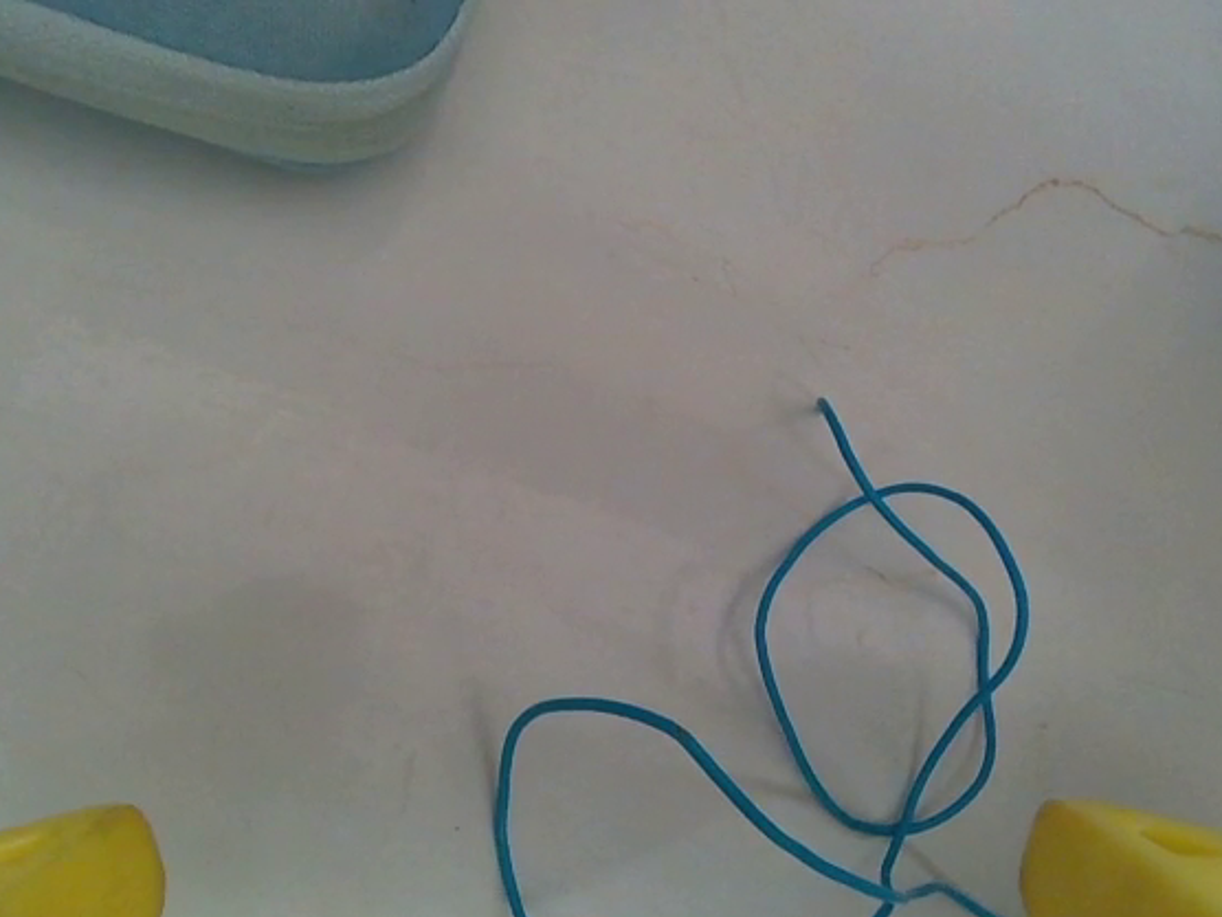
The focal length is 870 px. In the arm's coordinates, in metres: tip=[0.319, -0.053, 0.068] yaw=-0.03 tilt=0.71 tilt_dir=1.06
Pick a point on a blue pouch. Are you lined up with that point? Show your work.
Blue pouch: at (293, 82)
Going straight down, the gripper lands at: (471, 789)
Gap right in the picture ≈ -0.034 m
Gap up in the picture ≈ 0.098 m
Picture right, in the arm's axes = (cos(yaw), sin(yaw)) = (cos(-0.03), sin(-0.03)) = (1.000, -0.030)
Picture up, in the arm's axes = (-sin(yaw), cos(yaw)) = (0.030, 1.000)
Move = gap right × picture right + gap up × picture up = -0.034 × (1.000, -0.030) + 0.098 × (0.030, 1.000) = (-0.031, 0.099) m
Target = tip + move = (0.319, -0.053) + (-0.031, 0.099) = (0.288, 0.046) m
Distance to move = √((-0.031)² + 0.099²) = 0.104 m
Lined up (within 0.02 m)? 0.104 ≥ 0.02, so no
